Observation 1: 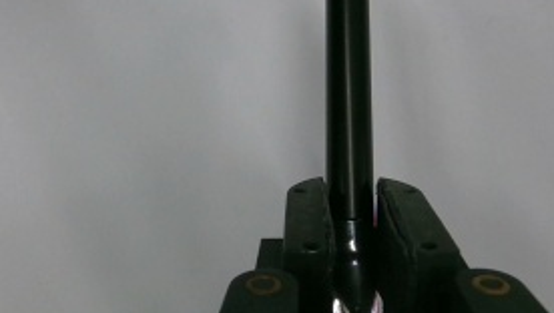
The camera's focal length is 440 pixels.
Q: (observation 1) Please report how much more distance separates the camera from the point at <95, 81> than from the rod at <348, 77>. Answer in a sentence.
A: The additional distance from the camera to the point at <95, 81>, beyond the rod at <348, 77>, is 69 mm.
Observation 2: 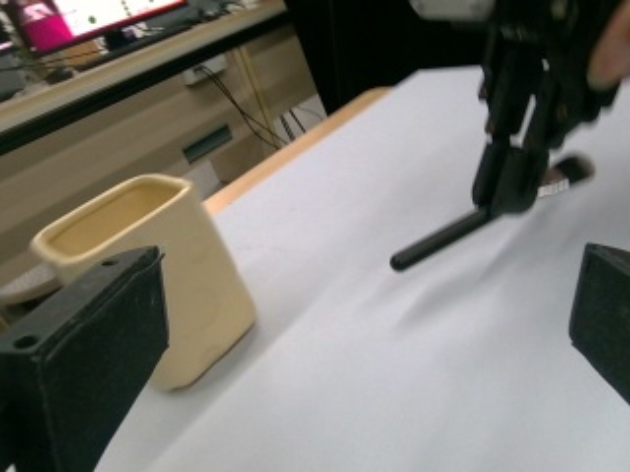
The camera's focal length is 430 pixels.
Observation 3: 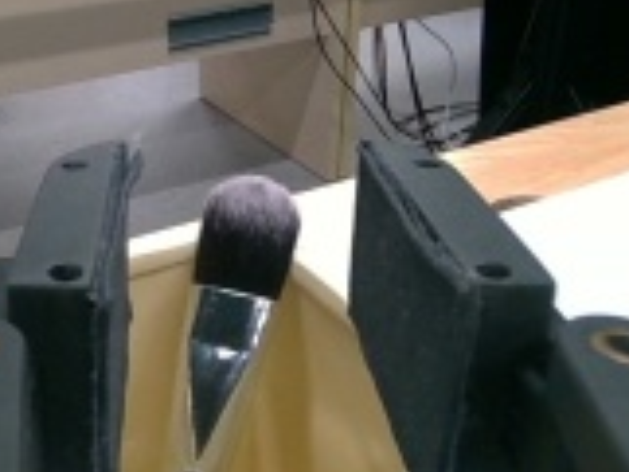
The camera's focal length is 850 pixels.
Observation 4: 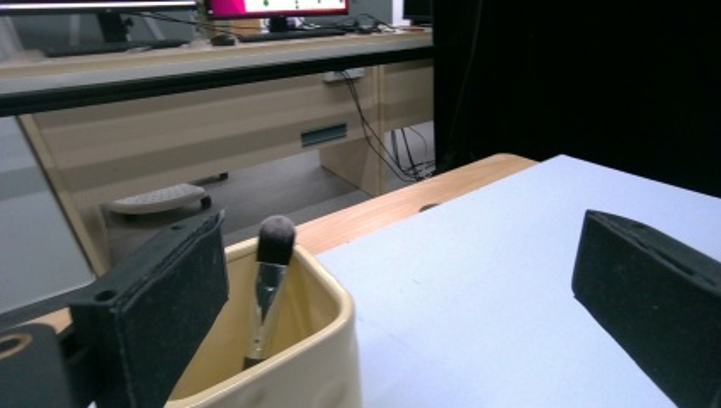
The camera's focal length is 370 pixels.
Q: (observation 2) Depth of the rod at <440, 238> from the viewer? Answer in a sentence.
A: The rod at <440, 238> appears at a camera distance of 253 mm.
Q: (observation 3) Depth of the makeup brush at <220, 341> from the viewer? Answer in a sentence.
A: The makeup brush at <220, 341> lies at roughly 169 mm from the camera.
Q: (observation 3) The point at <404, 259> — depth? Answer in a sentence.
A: From where the picture was taken, the point at <404, 259> is about 92 mm away.
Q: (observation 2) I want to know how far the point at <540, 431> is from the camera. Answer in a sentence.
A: The image puts the point at <540, 431> at a depth of 182 mm.
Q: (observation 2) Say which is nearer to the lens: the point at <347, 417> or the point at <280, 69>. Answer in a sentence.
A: Of the two, the point at <347, 417> and the point at <280, 69>, the one nearest the camera is the point at <347, 417>.
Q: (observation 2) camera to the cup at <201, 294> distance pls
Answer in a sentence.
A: Looking through the camera, the cup at <201, 294> is about 255 mm away.
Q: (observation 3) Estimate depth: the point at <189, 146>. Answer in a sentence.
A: The estimated depth of the point at <189, 146> from the camera is 1982 mm.
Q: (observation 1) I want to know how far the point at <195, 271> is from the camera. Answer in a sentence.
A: Measured from the camera, the point at <195, 271> is 145 mm away.
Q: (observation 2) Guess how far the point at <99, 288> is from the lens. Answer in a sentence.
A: Along the camera's viewing axis, the point at <99, 288> is 75 mm out.
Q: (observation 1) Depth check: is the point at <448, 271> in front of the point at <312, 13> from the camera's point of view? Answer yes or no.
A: yes
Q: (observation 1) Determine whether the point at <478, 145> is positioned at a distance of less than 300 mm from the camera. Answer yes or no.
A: yes
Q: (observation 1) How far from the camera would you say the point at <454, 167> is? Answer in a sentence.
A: From the lens, the point at <454, 167> is about 146 mm away.
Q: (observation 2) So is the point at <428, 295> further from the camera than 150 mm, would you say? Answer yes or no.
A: yes
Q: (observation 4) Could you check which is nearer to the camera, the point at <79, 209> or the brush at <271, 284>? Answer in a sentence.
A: Weighing the point at <79, 209> against the brush at <271, 284> for camera distance, the nearer is the brush at <271, 284>.
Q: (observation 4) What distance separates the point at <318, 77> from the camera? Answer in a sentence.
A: Along the camera's viewing axis, the point at <318, 77> is 1422 mm out.
